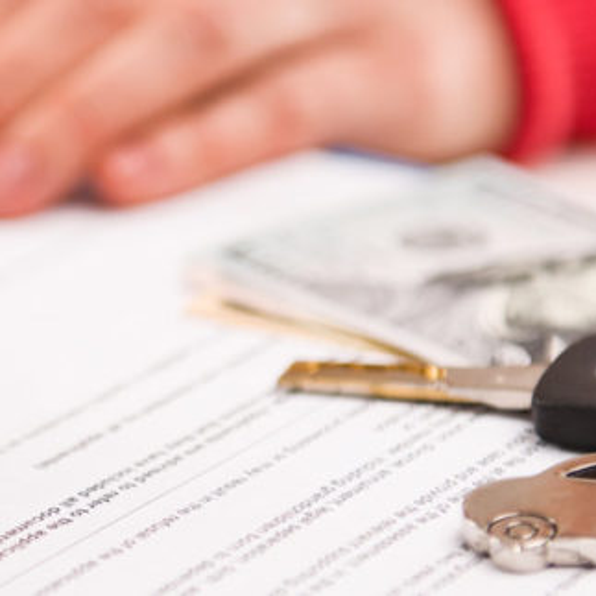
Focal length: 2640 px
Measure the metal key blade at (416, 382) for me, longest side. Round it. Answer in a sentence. It comes to about 4cm.
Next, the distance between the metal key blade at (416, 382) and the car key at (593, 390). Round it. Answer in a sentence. That's roughly 3cm.
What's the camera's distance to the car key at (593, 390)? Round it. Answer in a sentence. Its depth is about 37cm.
